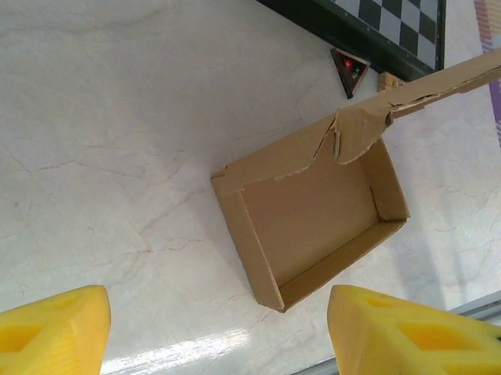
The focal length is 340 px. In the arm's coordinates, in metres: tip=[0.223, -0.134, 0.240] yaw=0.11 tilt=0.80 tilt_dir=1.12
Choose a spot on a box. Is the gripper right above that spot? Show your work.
Box: at (313, 199)
Going straight down, the gripper lands at: (89, 263)
Error right in the picture ≈ 0.246 m
Error up in the picture ≈ 0.064 m
Picture right, in the arm's axes = (cos(yaw), sin(yaw)) = (cos(0.11), sin(0.11)) = (0.994, 0.110)
Picture up, in the arm's axes = (-sin(yaw), cos(yaw)) = (-0.110, 0.994)
Move = error right · picture right + error up · picture up = 0.246 · (0.994, 0.110) + 0.064 · (-0.110, 0.994) = (0.237, 0.091) m
Target = tip + move = (0.223, -0.134) + (0.237, 0.091) = (0.460, -0.043) m
Distance to move = √(0.237² + 0.091²) = 0.254 m
Lined up (within 0.02 m)? 0.254 ≥ 0.02, so no
